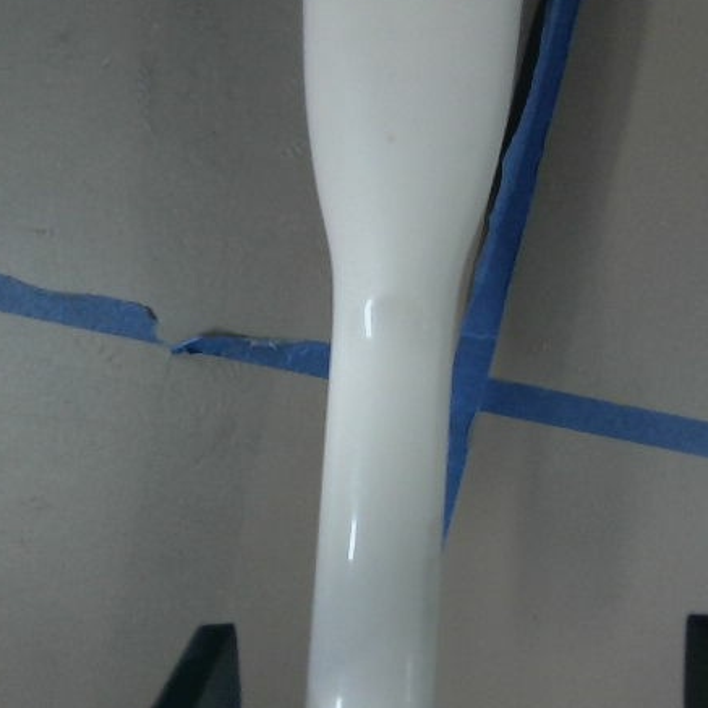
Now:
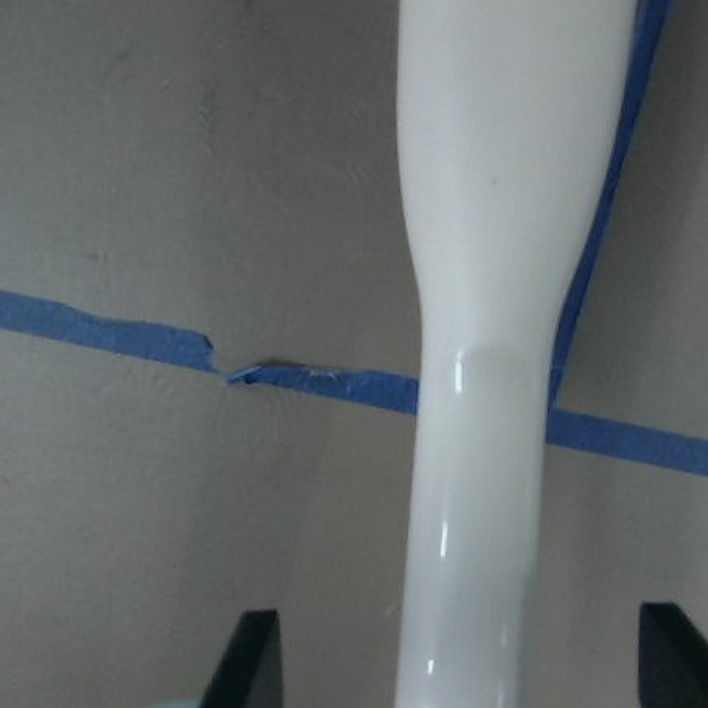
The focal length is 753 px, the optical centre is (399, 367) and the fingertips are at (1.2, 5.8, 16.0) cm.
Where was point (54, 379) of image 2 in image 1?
[4, 351]
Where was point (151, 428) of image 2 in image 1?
[99, 398]
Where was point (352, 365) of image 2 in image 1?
[291, 335]
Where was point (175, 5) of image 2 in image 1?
out of view
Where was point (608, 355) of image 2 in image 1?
[540, 325]
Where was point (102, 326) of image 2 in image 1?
[50, 299]
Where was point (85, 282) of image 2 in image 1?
[32, 256]
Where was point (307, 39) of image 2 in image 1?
[239, 19]
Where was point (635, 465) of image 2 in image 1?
[570, 433]
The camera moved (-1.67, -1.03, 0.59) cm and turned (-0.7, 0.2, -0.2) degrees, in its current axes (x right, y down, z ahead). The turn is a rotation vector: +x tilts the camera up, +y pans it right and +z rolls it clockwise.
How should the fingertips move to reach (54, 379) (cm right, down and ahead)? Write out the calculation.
Match in image 1: (4, 351)
Lens distortion: small
With the camera's turn undone = (4, 351) rotated by (0.7, -0.2, 0.2) degrees = (1, 340)
Shift in x = 1 - 54 = -53 px
Pixels from centre = 1 - 399 = -398 px
Depth = (focal length · move right - pixels from centre · move ahead) / shift = (753 · (-1.67) - (-398) · 0.59) / (-53) = (-1257.51 - (-234.82)) / (-53) = -1022.69 / (-53) = 19.3 cm
Right of the camera = (x - centre x) · depth / focal length = (54 - 399) · 19.3 / 753 = -8.8 cm
Down from the camera = (y - centre y) · depth / focal length = (379 - 367) · 19.3 / 753 = 0.3 cm
From the fingertips = (right, down, depth) - fingertips = (-8.8, 0.3, 19.3) - (1.2, 5.8, 16.0) = (-10.0, -5.5, 3.3) cm
Would closing now pinch that exact spot? no
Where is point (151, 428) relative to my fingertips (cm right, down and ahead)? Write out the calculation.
Match in image 1: (99, 398)
Lens distortion: small
With the camera's turn undone = (99, 398) rotated by (0.7, -0.2, 0.2) degrees = (96, 388)
Shift in x = 96 - 151 = -55 px
Pixels from centre = 96 - 399 = -303 px
Depth = (focal length · move right - pixels from centre · move ahead) / shift = (753 · (-1.67) - (-303) · 0.59) / (-55) = (-1257.51 - (-178.77)) / (-55) = -1078.74 / (-55) = 19.6 cm
Right of the camera = (x - centre x) · depth / focal length = (151 - 399) · 19.6 / 753 = -6.5 cm
Down from the camera = (y - centre y) · depth / focal length = (428 - 367) · 19.6 / 753 = 1.6 cm
From the fingertips = (right, down, depth) - fingertips = (-6.5, 1.6, 19.6) - (1.2, 5.8, 16.0) = (-7.7, -4.2, 3.6) cm
Would closing now pinch that exact spot? no
